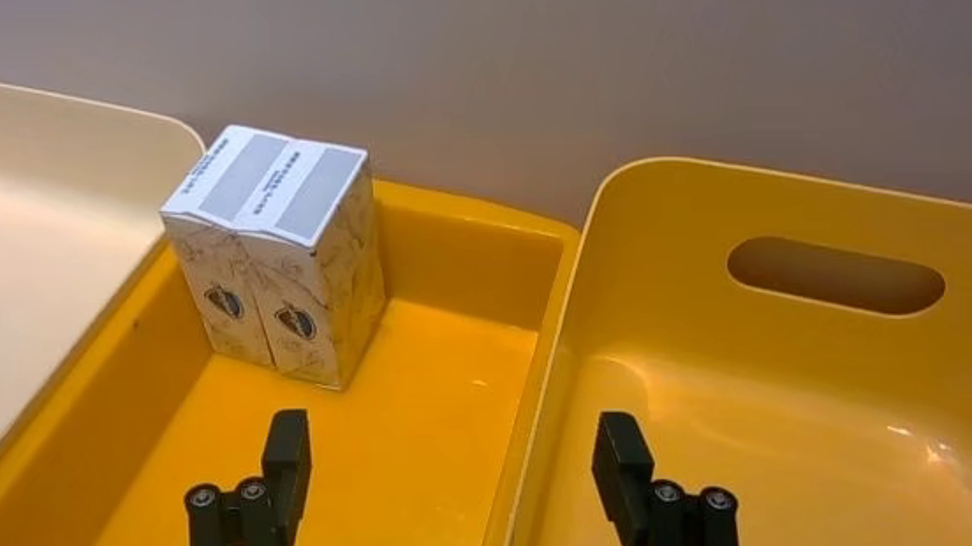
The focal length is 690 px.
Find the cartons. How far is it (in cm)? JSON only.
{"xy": [275, 252], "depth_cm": 26.9}
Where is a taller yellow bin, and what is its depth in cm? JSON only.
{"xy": [761, 400], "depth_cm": 32.3}
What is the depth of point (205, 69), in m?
0.331
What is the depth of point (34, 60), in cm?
36.7
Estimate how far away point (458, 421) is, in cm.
32.5
